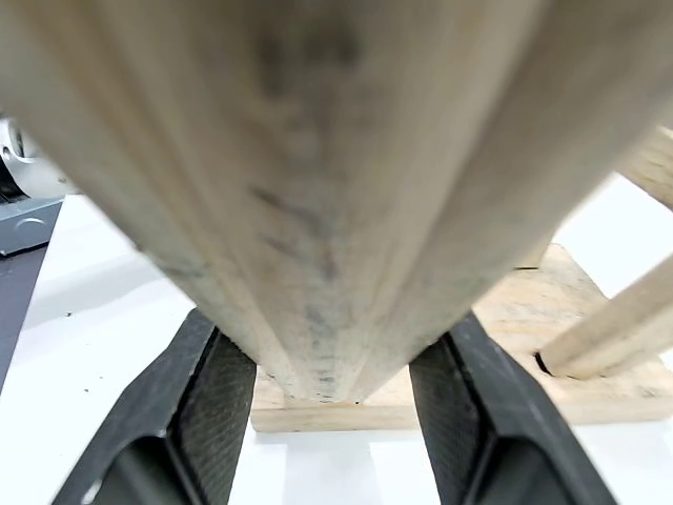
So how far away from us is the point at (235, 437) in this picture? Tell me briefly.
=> Looks like 7.4 cm.
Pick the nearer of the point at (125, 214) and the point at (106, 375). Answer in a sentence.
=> That's the point at (125, 214).
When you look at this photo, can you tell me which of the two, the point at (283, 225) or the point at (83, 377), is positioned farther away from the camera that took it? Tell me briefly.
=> The point at (83, 377).
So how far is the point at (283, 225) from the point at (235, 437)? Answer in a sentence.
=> I'd say 5.8 cm.
